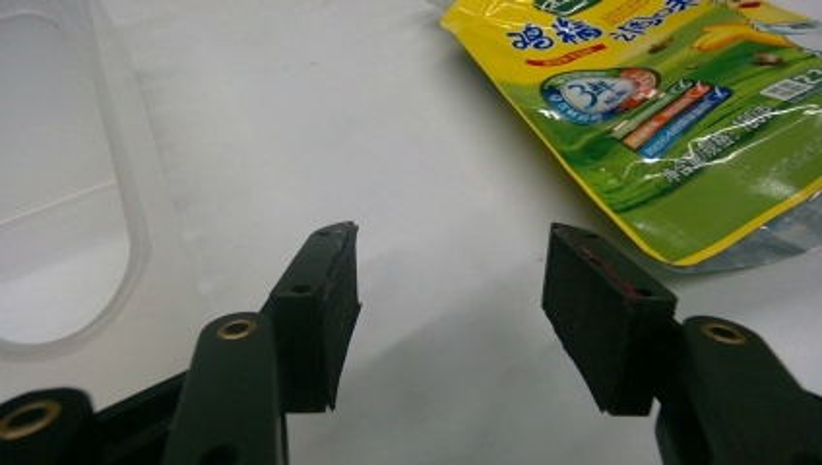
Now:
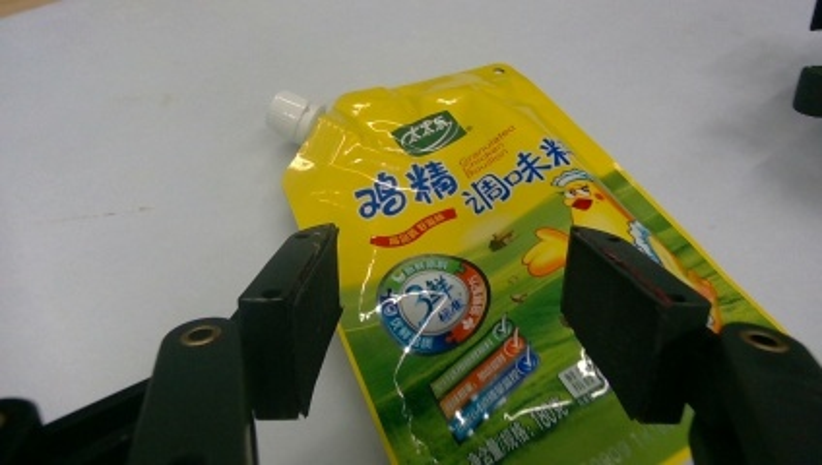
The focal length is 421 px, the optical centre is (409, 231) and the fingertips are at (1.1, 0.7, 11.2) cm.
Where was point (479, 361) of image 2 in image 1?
[661, 108]
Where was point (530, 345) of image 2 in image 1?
[717, 85]
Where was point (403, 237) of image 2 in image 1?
[556, 61]
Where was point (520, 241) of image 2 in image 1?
[684, 39]
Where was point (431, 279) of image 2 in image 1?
[591, 82]
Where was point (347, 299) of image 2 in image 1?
[512, 93]
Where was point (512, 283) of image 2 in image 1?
[683, 62]
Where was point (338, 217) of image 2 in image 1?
[495, 47]
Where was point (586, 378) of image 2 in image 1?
[795, 87]
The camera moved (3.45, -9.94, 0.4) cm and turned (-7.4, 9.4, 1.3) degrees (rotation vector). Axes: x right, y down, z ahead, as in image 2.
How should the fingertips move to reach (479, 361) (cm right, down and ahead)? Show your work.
Match in image 1: (661, 108)
Lens distortion: small
Without the rotation = (661, 108) rotated by (7.4, -9.4, -1.3) degrees = (581, 54)
Disparity in y = 54 - 361 = -307 px
Pixels from centre = 54 - 231 = -177 px
Depth = (focal length * move down - pixels from centre * move ahead) / disparity = (421 * (-9.94) - (-177) * 0.4) / (-307) = (-4184.74 - (-70.8)) / (-307) = -4113.94 / (-307) = 13.4 cm
Right of the camera = (x - centre x) * depth / focal length = (479 - 409) * 13.4 / 421 = 2.2 cm
Down from the camera = (y - centre y) * depth / focal length = (361 - 231) * 13.4 / 421 = 4.1 cm
Offset = (right, down, depth) - fingertips = (2.2, 4.1, 13.4) - (1.1, 0.7, 11.2) = (1.1, 3.4, 2.2) cm
Between the fingers? no
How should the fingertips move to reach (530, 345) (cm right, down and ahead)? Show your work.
Match in image 1: (717, 85)
Lens distortion: small
Without the rotation = (717, 85) rotated by (7.4, -9.4, -1.3) degrees = (631, 33)
Disparity in y = 33 - 345 = -312 px
Pixels from centre = 33 - 231 = -198 px
Depth = (focal length * move down - pixels from centre * move ahead) / disparity = (421 * (-9.94) - (-198) * 0.4) / (-312) = (-4184.74 - (-79.2)) / (-312) = -4105.54 / (-312) = 13.2 cm
Right of the camera = (x - centre x) * depth / focal length = (530 - 409) * 13.2 / 421 = 3.8 cm
Down from the camera = (y - centre y) * depth / focal length = (345 - 231) * 13.2 / 421 = 3.6 cm
Offset = (right, down, depth) - fingertips = (3.8, 3.6, 13.2) - (1.1, 0.7, 11.2) = (2.7, 2.9, 2.0) cm
Between the fingers? no
